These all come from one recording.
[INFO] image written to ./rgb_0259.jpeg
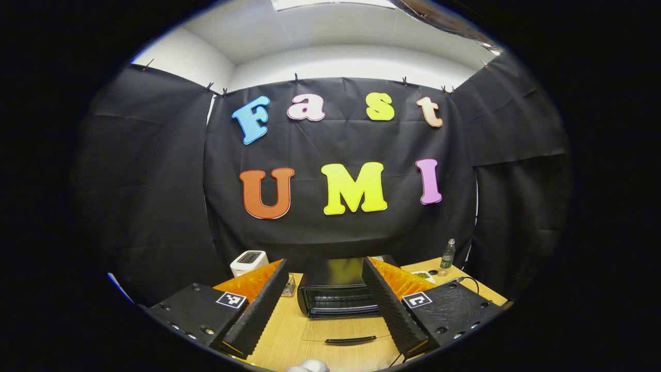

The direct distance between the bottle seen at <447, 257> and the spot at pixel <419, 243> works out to 11 inches.
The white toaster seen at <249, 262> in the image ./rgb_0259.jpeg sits 21 inches from the camera.
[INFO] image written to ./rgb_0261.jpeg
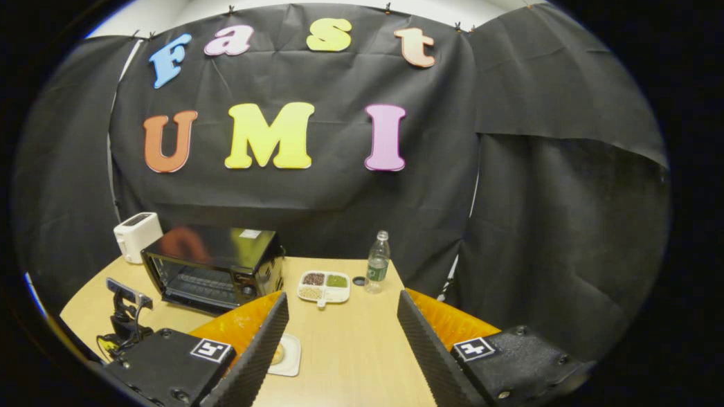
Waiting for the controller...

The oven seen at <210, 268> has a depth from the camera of 15 inches.
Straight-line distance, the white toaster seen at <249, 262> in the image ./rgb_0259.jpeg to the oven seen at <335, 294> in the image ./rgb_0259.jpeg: 14 inches.
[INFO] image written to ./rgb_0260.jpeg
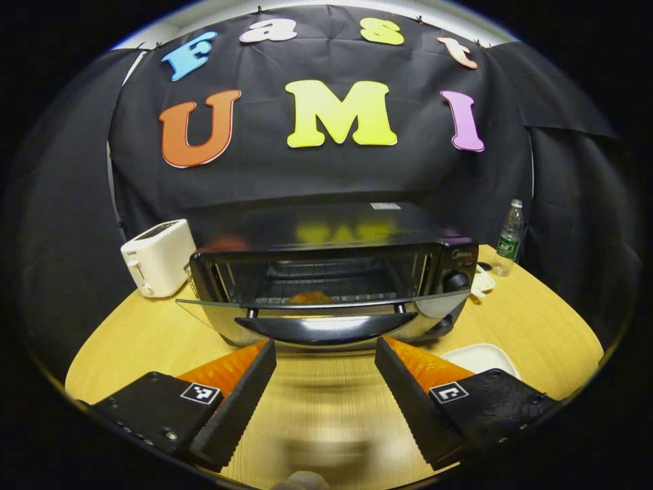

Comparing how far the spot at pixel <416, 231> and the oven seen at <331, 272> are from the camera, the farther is the oven seen at <331, 272>.
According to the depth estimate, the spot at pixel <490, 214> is 25 inches from the camera.
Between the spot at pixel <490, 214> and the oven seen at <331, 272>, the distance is 26 inches.
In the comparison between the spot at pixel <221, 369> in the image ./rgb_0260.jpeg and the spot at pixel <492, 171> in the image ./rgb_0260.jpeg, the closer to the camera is the spot at pixel <221, 369> in the image ./rgb_0260.jpeg.
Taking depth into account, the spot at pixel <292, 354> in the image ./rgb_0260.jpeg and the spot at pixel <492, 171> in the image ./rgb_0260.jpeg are 33 inches apart.
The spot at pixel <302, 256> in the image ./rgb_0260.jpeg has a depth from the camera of 8 inches.
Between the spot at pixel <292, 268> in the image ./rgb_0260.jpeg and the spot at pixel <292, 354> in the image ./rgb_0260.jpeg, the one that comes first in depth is the spot at pixel <292, 354> in the image ./rgb_0260.jpeg.
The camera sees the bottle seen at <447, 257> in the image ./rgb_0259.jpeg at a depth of 19 inches.
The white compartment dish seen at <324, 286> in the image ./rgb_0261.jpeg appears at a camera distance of 25 inches.
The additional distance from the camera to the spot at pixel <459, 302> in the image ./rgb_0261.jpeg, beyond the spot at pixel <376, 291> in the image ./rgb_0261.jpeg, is 11 inches.
